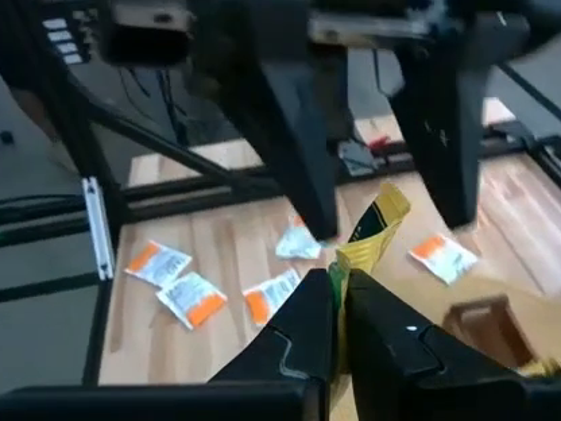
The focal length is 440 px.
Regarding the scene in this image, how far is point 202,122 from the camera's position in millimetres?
2093

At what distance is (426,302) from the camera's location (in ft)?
1.87

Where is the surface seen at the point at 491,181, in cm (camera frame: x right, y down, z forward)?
(35.9, -5.0, 72.7)

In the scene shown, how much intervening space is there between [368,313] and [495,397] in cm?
4.2

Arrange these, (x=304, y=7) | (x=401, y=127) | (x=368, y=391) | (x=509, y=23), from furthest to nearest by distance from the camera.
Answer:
(x=401, y=127), (x=509, y=23), (x=304, y=7), (x=368, y=391)

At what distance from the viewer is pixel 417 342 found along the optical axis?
0.225 feet

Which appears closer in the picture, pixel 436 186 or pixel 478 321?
pixel 436 186

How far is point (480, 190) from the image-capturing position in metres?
0.71

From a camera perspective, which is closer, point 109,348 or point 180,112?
point 109,348

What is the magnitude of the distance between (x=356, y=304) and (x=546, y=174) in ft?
2.54

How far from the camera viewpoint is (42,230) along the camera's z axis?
74.5cm

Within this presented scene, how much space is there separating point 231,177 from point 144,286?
215 mm

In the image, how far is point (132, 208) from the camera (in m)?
0.76

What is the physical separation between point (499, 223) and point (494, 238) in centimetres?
3.3

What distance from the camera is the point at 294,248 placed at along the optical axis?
0.66m

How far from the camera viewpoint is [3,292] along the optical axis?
5.825 feet

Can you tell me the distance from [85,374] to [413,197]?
54.2 cm

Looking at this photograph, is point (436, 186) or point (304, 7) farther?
point (436, 186)

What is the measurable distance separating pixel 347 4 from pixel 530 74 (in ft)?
9.62

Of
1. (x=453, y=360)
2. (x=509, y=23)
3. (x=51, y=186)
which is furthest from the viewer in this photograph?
(x=51, y=186)

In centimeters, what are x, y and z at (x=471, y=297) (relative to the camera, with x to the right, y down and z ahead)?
(25.5, 11.6, 57.0)

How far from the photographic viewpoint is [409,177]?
75.7cm

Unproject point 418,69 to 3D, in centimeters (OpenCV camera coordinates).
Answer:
(6.0, -6.1, 18.8)
